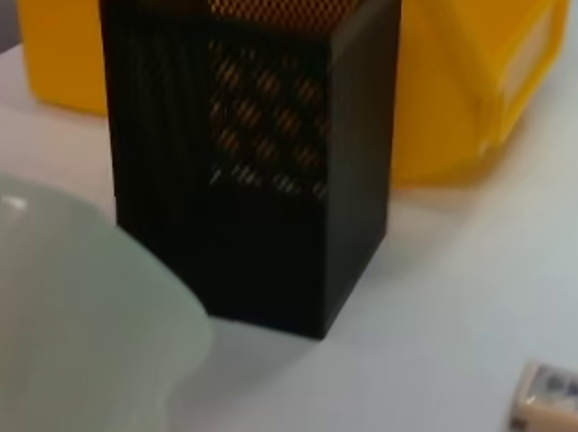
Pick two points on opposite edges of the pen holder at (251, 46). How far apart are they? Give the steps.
Actual size ≈ 9.5 cm
Opposite edges: (111, 124), (390, 142)
Size in pixels = √((390 − 111)² + (142 − 124)²) = 280 px
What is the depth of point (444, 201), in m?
0.445
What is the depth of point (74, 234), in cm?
31.4
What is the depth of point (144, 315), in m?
0.289
